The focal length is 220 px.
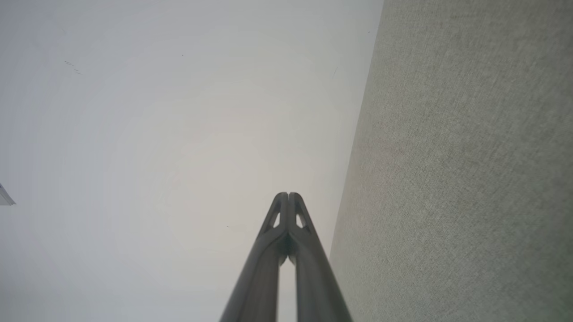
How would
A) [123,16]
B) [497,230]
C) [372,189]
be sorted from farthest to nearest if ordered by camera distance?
[123,16] → [372,189] → [497,230]

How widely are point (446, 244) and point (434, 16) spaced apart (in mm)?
183

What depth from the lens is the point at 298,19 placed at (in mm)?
453

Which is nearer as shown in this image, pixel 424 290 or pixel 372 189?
pixel 424 290

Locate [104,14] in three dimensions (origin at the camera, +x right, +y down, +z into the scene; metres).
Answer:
(-0.345, -0.281, 0.404)

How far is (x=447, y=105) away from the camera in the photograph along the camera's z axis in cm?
16.1

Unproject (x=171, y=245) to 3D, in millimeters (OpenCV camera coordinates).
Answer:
(-342, 254, 660)

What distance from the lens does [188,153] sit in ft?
1.787

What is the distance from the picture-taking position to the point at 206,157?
0.553 metres

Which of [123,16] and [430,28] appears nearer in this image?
[430,28]

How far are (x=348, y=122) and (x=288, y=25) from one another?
26.1cm

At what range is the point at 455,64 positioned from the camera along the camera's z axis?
0.509 ft

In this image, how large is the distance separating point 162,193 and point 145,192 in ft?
0.143

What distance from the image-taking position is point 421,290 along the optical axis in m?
0.190

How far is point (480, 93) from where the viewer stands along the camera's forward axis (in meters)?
0.135

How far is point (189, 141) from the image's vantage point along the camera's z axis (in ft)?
1.747

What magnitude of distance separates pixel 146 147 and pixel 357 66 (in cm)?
53.0

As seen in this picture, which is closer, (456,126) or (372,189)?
(456,126)

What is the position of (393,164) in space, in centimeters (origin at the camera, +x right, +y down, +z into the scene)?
(11.5, 0.4, 23.6)

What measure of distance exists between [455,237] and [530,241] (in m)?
0.049

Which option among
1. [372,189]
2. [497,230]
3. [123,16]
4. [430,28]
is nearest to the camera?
[497,230]

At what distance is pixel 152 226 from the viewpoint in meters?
0.622

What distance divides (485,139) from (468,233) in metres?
0.062
